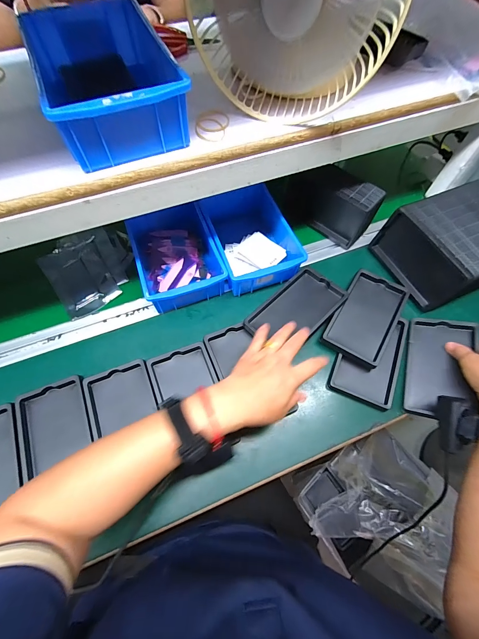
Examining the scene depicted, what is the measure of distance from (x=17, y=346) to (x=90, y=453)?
0.293 meters

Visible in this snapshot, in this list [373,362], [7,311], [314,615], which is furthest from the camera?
[7,311]

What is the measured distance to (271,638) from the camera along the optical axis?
19.5 cm

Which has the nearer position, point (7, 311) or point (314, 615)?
point (314, 615)

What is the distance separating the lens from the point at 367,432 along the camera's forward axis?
1.366ft

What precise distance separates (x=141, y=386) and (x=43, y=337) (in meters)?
0.197

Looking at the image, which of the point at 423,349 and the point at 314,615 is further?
the point at 423,349

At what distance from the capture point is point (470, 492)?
0.341 metres

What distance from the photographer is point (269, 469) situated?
38.7 cm

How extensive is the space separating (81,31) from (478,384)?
648 millimetres

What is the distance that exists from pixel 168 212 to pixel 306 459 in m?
0.486

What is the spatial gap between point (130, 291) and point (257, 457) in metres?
0.343

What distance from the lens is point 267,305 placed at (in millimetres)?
477

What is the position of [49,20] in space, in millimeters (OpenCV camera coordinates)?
(-211, -331, 324)

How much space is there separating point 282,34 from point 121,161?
0.197m

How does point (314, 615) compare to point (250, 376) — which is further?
point (250, 376)

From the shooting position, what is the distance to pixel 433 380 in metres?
0.441

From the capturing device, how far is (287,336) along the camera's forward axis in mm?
377

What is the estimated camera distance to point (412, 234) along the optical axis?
47.7cm

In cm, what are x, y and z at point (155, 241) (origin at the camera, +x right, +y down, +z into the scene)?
(-15.6, -14.4, 53.4)

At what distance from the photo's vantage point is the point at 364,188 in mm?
494

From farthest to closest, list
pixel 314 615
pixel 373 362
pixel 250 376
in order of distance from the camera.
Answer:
pixel 373 362 → pixel 250 376 → pixel 314 615

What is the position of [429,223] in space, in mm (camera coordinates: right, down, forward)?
(301, -151, 463)
